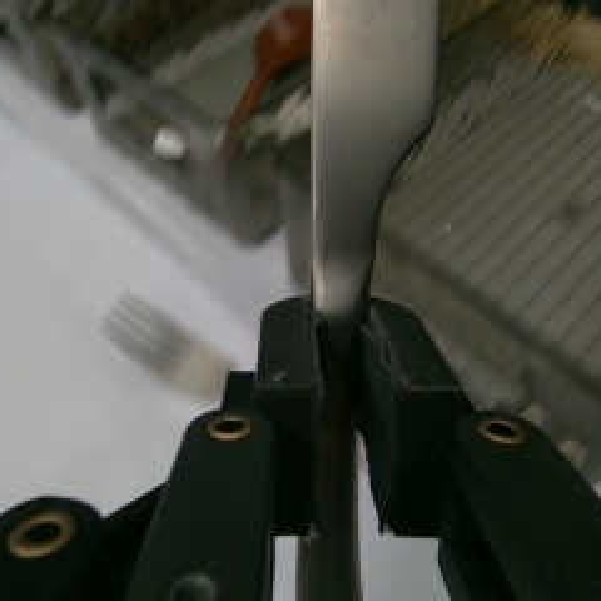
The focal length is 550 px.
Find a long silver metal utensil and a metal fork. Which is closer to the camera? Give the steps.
Long silver metal utensil: at (374, 33), depth: about 8.3 cm
Metal fork: at (146, 331), depth: about 25.7 cm
Compare the depths: 8.3 < 25.7
Closer: long silver metal utensil
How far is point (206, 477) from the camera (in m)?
0.060
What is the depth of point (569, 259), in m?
0.254
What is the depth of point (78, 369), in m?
0.249
